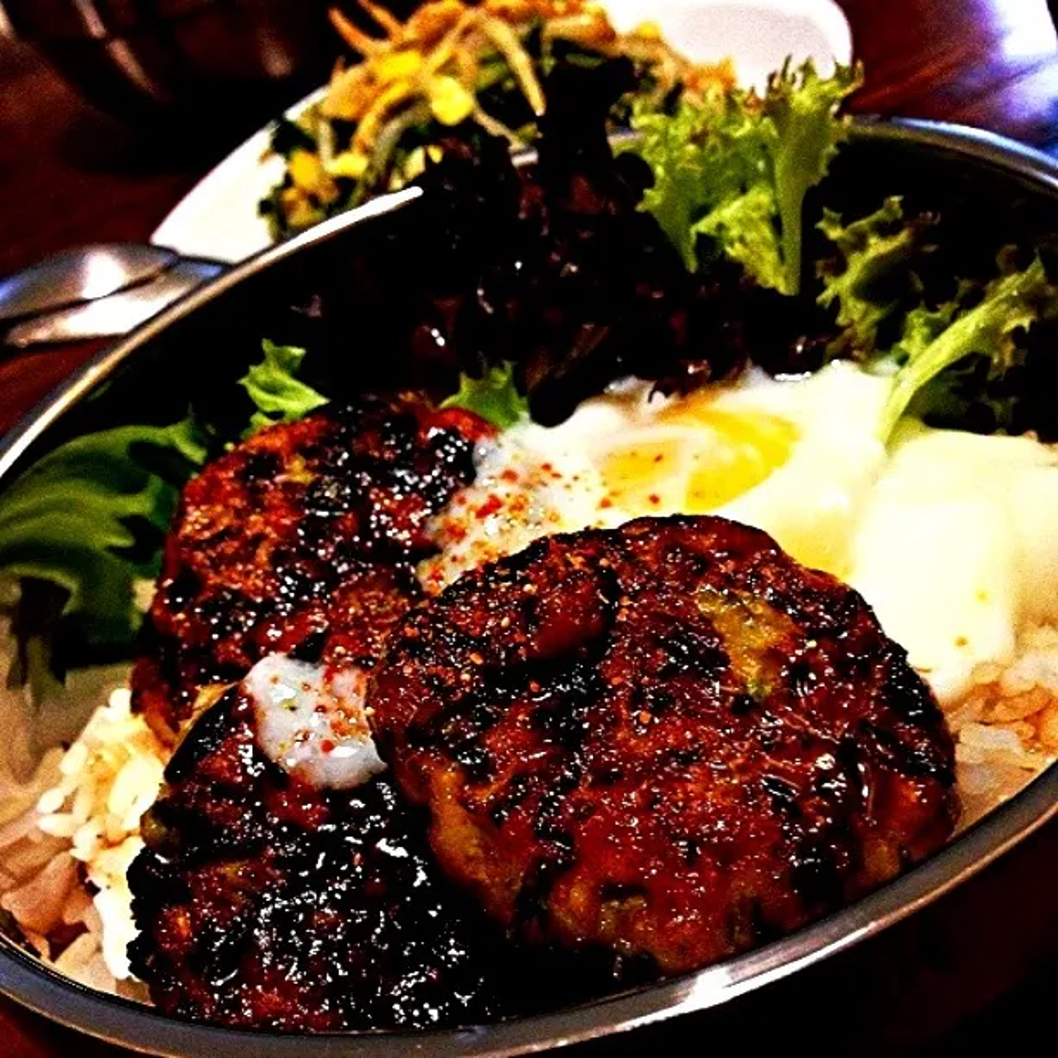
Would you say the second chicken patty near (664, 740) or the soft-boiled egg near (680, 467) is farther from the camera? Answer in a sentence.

The soft-boiled egg is further.

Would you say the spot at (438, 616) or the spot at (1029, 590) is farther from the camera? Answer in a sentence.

The spot at (1029, 590) is further.

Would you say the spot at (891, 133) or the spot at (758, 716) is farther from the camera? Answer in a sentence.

The spot at (891, 133) is further.

